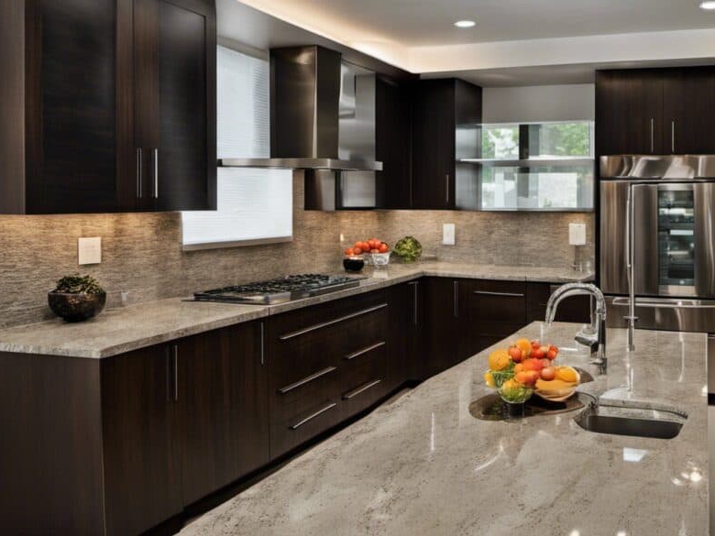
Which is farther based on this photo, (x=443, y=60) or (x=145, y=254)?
(x=443, y=60)

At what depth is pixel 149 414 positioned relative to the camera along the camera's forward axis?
3.30 meters

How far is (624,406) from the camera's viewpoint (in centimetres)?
241

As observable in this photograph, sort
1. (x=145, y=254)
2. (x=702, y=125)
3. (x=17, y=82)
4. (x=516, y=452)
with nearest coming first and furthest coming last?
(x=516, y=452) → (x=17, y=82) → (x=145, y=254) → (x=702, y=125)

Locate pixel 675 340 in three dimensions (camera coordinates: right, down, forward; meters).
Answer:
(1.29, 0.29, 3.40)

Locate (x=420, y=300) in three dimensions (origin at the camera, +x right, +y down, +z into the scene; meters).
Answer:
(0.46, 0.24, 6.16)

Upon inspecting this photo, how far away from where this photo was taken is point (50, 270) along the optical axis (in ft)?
12.2

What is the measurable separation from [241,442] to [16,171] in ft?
5.22

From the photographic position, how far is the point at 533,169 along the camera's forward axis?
633 cm

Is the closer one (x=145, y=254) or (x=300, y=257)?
(x=145, y=254)

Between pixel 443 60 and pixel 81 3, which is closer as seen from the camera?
pixel 81 3

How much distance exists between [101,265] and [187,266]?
2.27 ft

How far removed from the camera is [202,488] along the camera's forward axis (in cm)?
364

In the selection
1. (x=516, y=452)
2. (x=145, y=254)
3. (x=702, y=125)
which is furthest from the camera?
(x=702, y=125)

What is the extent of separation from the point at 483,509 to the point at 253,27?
3.56 m

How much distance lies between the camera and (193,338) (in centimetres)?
357

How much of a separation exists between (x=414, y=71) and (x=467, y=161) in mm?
793

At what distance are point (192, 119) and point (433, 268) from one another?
2.78m

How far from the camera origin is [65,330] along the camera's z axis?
3416mm

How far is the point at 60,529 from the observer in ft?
10.3

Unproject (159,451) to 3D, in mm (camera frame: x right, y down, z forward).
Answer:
(-780, 724, 3363)

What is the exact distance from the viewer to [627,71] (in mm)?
5875

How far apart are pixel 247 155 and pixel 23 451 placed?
93.8 inches
